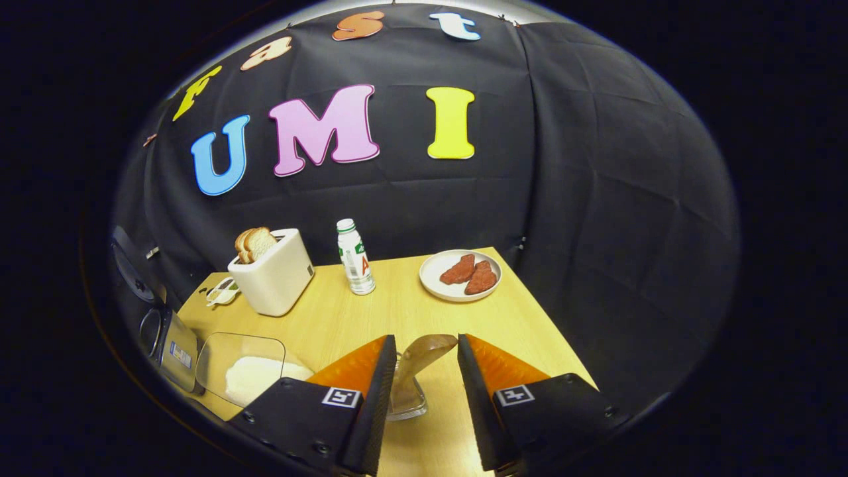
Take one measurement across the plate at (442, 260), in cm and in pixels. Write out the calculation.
Actual size ≈ 20.6 cm
Edges: (419, 275), (501, 275)
Apparent size = 501 − 419 = 82 px
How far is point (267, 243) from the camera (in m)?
0.424
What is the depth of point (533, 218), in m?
0.802
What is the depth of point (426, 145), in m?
0.632
